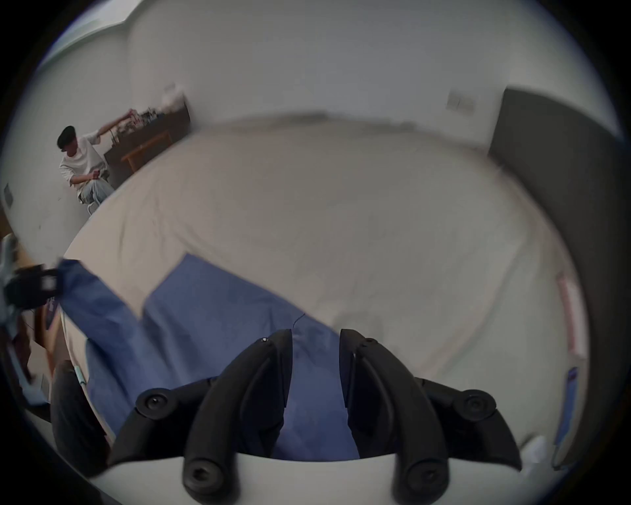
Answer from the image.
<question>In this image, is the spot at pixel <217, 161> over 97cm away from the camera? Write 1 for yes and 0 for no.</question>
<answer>0</answer>
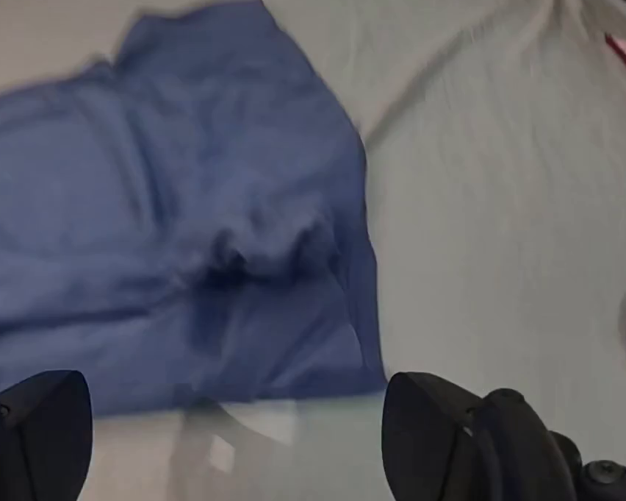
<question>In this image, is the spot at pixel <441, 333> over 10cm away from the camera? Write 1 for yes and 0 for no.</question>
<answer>1</answer>
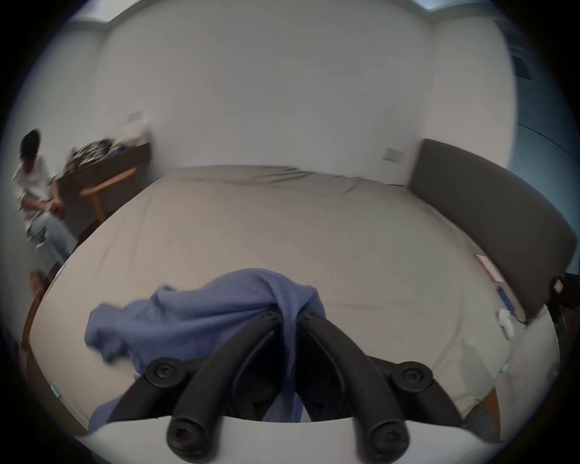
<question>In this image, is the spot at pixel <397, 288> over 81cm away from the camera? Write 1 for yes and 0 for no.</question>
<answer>0</answer>
